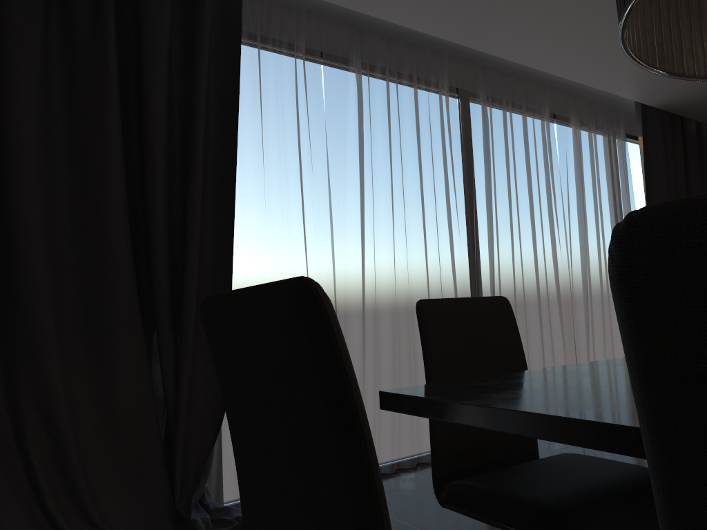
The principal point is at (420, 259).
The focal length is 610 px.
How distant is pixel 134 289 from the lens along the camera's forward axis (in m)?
2.61

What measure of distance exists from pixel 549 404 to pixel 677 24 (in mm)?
723

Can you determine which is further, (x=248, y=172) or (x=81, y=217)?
(x=248, y=172)

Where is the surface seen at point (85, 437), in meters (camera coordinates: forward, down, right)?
(2.43, 0.71, -1.34)

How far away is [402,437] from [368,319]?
0.74 meters

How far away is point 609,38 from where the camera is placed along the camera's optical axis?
12.0 feet

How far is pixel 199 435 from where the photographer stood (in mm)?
2740

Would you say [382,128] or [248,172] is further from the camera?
[382,128]

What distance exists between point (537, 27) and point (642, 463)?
255 cm

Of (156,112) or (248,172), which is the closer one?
(156,112)

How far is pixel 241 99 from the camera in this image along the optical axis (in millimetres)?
3222

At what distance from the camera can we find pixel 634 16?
1.07 m

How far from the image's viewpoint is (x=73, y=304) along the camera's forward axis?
2.47 metres

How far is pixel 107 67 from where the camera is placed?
8.37 feet

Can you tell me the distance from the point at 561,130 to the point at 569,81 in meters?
0.40

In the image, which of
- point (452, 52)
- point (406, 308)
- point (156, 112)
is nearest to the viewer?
point (156, 112)

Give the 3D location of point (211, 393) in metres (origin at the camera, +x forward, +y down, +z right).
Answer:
(2.79, 0.62, -0.96)

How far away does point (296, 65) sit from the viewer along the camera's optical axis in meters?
3.38

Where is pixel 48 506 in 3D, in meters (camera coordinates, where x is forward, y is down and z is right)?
(2.24, 0.91, -1.37)

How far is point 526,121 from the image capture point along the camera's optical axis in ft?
15.2

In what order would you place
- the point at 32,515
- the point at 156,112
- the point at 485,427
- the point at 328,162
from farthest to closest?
the point at 328,162, the point at 156,112, the point at 32,515, the point at 485,427

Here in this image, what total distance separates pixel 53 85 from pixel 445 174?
2.27 metres

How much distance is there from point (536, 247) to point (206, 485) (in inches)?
110
